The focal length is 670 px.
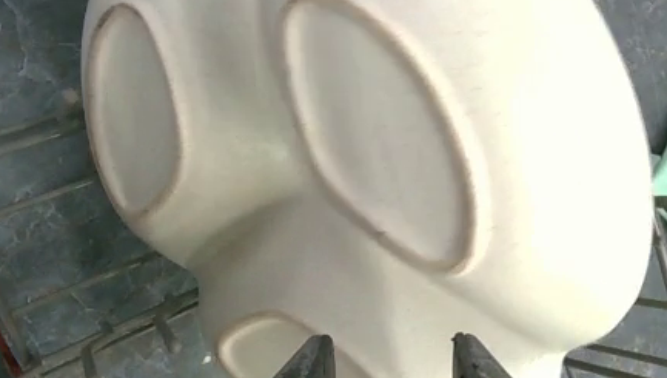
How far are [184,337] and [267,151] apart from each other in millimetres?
166

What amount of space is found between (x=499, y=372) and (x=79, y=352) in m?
0.26

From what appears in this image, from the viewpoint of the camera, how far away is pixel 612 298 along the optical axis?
180 mm

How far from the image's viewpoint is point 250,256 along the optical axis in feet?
0.75

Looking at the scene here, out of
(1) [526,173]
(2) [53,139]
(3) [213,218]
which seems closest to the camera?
(1) [526,173]

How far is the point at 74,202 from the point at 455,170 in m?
0.22

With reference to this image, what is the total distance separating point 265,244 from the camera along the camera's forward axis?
225 mm

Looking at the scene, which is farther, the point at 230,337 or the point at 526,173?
the point at 230,337

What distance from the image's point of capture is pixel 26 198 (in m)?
0.31

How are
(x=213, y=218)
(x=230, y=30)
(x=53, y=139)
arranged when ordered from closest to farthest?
(x=230, y=30)
(x=213, y=218)
(x=53, y=139)

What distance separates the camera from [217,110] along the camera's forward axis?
0.679 ft

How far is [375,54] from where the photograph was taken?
6.60 inches

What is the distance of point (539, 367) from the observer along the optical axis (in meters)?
0.20

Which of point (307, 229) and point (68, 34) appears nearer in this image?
point (307, 229)

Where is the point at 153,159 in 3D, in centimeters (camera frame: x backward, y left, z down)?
(-22.5, 5.8, -0.9)

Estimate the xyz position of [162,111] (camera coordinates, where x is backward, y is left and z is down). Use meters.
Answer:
(-0.215, 0.052, -0.023)

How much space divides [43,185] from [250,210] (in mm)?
138

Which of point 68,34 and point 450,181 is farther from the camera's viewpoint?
point 68,34

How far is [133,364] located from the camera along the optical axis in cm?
32.9

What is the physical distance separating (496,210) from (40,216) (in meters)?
0.23

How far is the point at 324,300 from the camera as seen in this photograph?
0.691 feet

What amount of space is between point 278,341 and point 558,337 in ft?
0.32

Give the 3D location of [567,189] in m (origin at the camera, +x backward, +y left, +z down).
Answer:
(-0.169, -0.061, 0.000)
